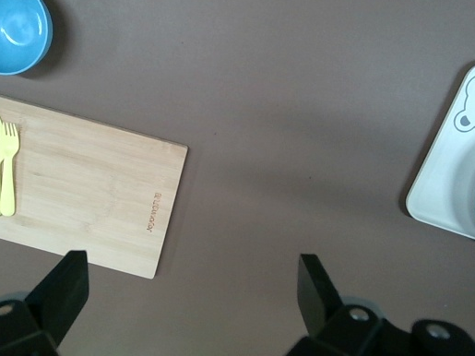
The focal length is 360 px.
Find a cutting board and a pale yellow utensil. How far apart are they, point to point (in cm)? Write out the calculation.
Cutting board: at (97, 184), depth ~ 57.1 cm
Pale yellow utensil: at (11, 134), depth ~ 55.4 cm
Gap in the image plane ~ 15.2 cm
Depth gap = 57.1 - 55.4 = 1.7 cm
Distance = sqrt(gap in the image plane**2 + depth gap**2) = sqrt(15.2**2 + 1.7**2) = 15.3 cm
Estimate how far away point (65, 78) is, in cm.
55.1
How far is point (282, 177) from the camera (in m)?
0.574
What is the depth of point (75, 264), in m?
0.139
